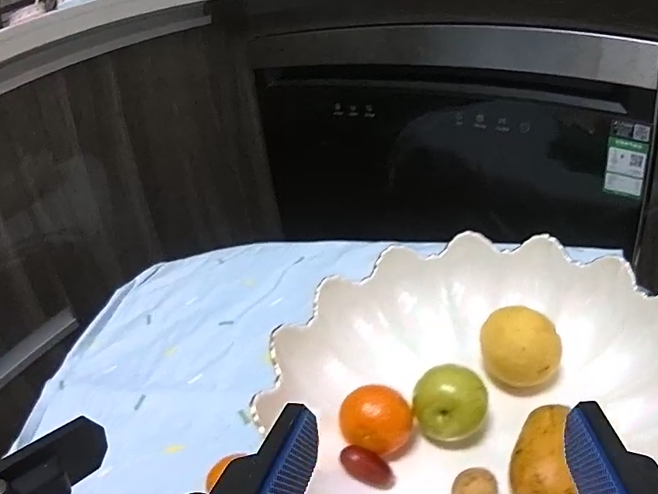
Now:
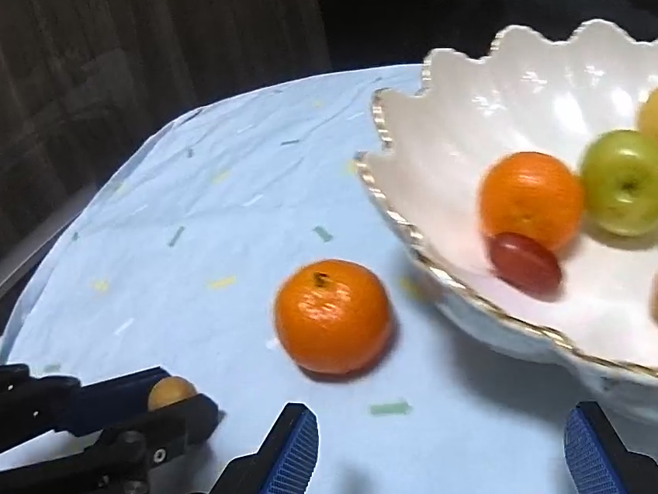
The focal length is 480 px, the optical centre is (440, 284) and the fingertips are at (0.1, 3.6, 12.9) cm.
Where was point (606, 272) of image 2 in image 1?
[426, 469]
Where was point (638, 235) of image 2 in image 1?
[456, 441]
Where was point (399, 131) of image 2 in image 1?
[287, 361]
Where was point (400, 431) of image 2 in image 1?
out of view
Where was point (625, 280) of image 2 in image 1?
[439, 475]
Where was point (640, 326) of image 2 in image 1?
out of view
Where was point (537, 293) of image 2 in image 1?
[373, 485]
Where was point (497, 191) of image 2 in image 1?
[348, 416]
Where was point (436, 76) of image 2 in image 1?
[322, 305]
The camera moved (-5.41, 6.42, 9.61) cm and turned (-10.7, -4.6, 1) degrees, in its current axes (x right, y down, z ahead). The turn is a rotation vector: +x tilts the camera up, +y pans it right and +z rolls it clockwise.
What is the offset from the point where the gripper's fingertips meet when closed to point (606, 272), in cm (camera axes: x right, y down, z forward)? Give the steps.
Same point in image 1: (426, 469)
Lens distortion: small
Corrected for the turn = (426, 469) rotated by (10.7, 4.6, -1) degrees = (467, 372)
Shift in x = 467 - 606 = -139 px
Pixels from centre = 467 - 440 = 27 px
Depth = (focal length × move right - pixels from centre × move ahead) / shift = (480 × (-5.41) - 27 × 9.61) / (-139) = (-2596.8 - 259.47) / (-139) = -2856.27 / (-139) = 20.5 cm
Right of the camera ≈ 7.4 cm
Down from the camera ≈ -0.5 cm
Offset = (right, down, depth) - fingertips = (7.4, -0.5, 20.5) - (0.1, 3.6, 12.9) = (7.3, -4.1, 7.6) cm
Between the fingers? no
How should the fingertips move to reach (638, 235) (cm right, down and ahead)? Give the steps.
Same point in image 1: (456, 441)
Lens distortion: significant, but it mostly cancels in the depth
Corrected for the turn = (456, 441) rotated by (10.7, 4.6, -1) degrees = (495, 346)
Shift in x = 495 - 638 = -143 px
Pixels from centre = 495 - 440 = 55 px
Depth = (focal length × move right - pixels from centre × move ahead) / shift = (480 × (-5.41) - 55 × 9.61) / (-143) = (-2596.8 - 528.55) / (-143) = -3125.35 / (-143) = 21.9 cm
Right of the camera ≈ 9.6 cm
Down from the camera ≈ -2.4 cm
Offset = (right, down, depth) - fingertips = (9.6, -2.4, 21.9) - (0.1, 3.6, 12.9) = (9.5, -6.0, 9.0) cm
Between the fingers? no
